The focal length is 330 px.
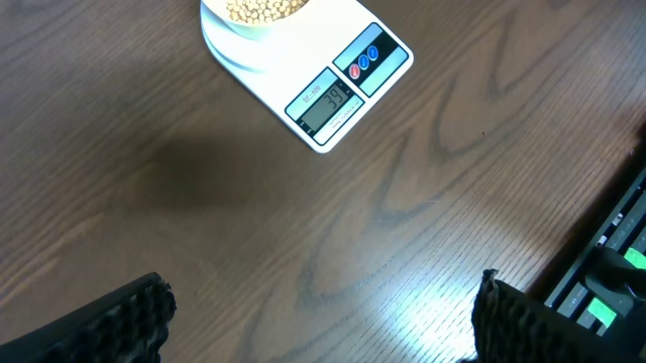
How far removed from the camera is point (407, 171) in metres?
0.349

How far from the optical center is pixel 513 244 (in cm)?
33.8

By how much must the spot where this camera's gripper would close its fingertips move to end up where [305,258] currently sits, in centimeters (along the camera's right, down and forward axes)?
(-2.0, 4.4, 23.8)

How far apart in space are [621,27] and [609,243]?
10.11 inches

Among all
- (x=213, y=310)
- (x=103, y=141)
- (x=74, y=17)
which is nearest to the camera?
(x=213, y=310)

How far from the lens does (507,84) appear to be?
14.46 inches

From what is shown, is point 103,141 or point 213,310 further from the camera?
point 103,141

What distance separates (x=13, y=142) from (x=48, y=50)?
11.0 centimetres

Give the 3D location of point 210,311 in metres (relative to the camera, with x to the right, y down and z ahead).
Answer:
(-0.114, 0.128, 0.323)

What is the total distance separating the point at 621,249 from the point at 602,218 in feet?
0.110

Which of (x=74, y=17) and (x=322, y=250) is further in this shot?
(x=74, y=17)

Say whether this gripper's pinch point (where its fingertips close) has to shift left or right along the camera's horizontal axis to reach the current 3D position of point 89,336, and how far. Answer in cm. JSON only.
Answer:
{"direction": "left", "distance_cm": 4.8}

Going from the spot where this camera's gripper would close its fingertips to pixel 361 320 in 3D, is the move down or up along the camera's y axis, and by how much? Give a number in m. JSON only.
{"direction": "down", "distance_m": 0.103}

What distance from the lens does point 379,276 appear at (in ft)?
1.086

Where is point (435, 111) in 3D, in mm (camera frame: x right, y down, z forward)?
(121, -78, 361)

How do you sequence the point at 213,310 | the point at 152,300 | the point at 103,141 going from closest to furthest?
1. the point at 152,300
2. the point at 213,310
3. the point at 103,141

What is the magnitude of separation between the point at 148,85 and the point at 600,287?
1.655ft

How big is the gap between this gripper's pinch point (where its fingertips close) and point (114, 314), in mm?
52

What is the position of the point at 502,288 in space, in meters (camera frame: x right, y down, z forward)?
(0.048, 0.029, 0.088)

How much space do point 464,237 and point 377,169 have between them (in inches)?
4.50

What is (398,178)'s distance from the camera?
34.8cm

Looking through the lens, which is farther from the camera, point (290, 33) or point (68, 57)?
point (68, 57)

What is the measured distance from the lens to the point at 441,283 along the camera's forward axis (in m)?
0.331

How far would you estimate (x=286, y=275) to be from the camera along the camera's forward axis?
0.330 metres

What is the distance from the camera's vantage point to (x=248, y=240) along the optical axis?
335mm

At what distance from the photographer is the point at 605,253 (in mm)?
312

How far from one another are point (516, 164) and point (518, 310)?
0.319 metres
